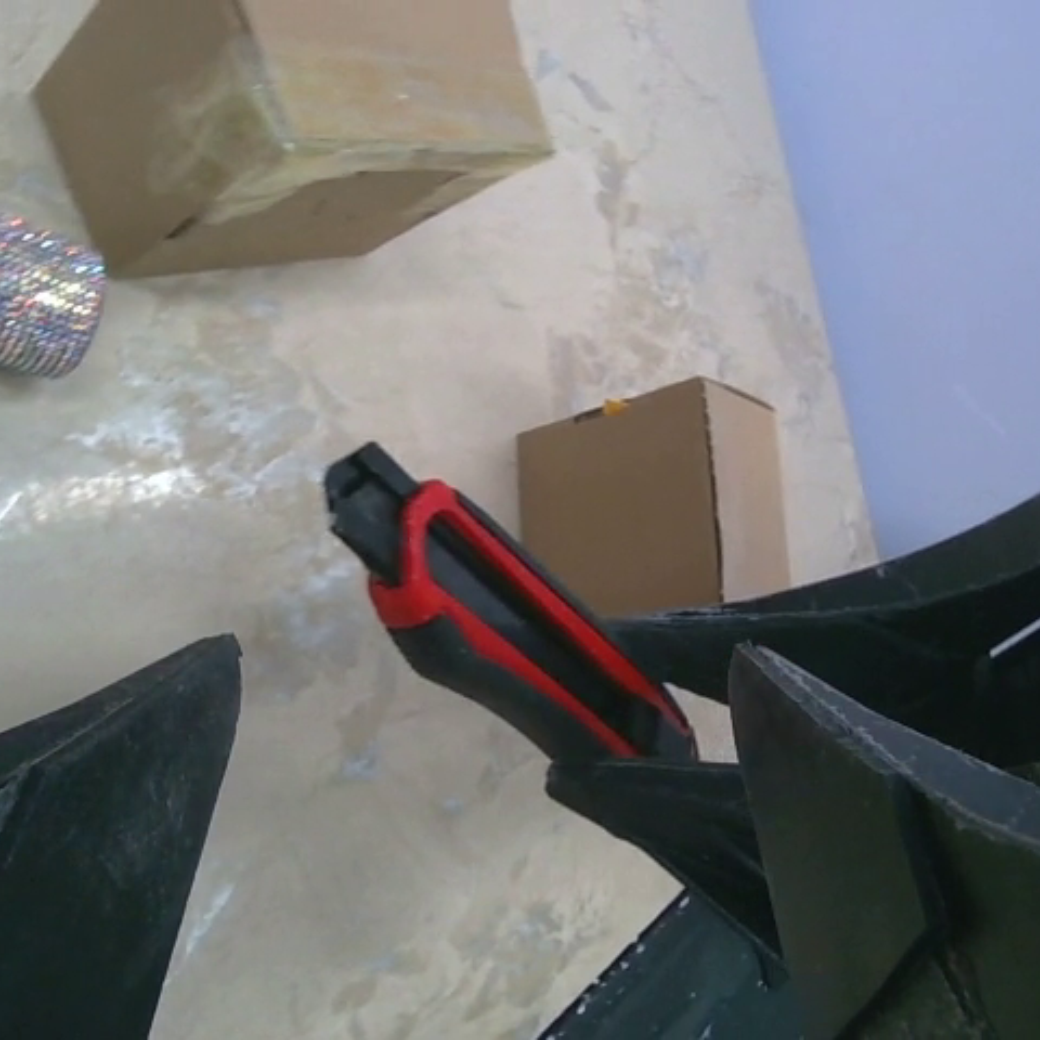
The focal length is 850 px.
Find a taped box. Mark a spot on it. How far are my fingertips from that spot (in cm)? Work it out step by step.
Where the fingertips would meet: at (482, 666), depth ≈ 14.8 cm
Taped box: at (228, 131), depth ≈ 20.6 cm
Ahead = object depth − fingertip depth = 20.6 − 14.8 = 5.8 cm
Right of the fingertips ≈ -6.6 cm
Down from the fingertips ≈ -12.2 cm
Total distance = √(ahead² + right² + down²) = √(5.8² + (-6.6)² + (-12.2)²) = 15.0 cm
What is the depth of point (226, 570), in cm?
27.9
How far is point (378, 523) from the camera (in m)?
0.146
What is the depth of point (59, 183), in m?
0.258
